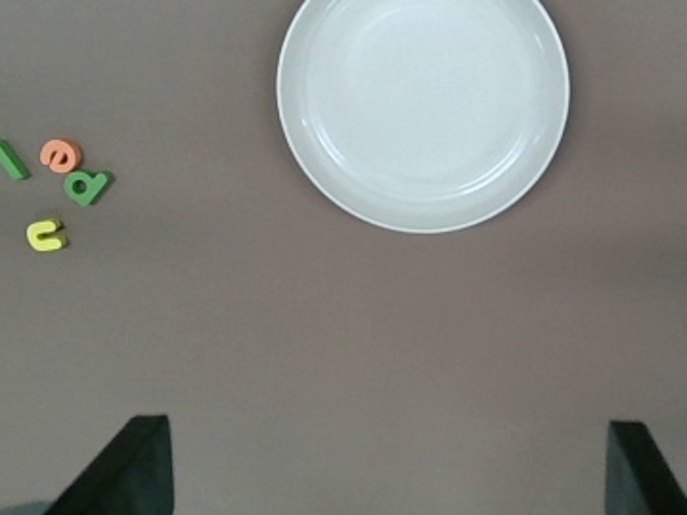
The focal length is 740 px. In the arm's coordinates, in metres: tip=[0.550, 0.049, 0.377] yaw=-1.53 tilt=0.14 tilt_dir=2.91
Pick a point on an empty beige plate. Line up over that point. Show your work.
Empty beige plate: at (421, 87)
Where the gripper would land: (444, 119)
Gap right in the image: about -0.016 m
Gap up in the image: about 0.024 m
Image right, in the arm's axes = (cos(yaw), sin(yaw)) = (cos(-1.53), sin(-1.53)) = (0.041, -0.999)
Image up, in the arm's axes = (-sin(yaw), cos(yaw)) = (0.999, 0.041)
Move = gap right * image right + gap up * image up = -0.016 * (0.041, -0.999) + 0.024 * (0.999, 0.041) = (0.023, 0.017) m
Target = tip + move = (0.550, 0.049) + (0.023, 0.017) = (0.573, 0.066) m
Length of the move = sqrt(0.023^2 + 0.017^2) = 0.029 m
Lined up before the move (within 0.02 m)? 0.029 >= 0.02, so no
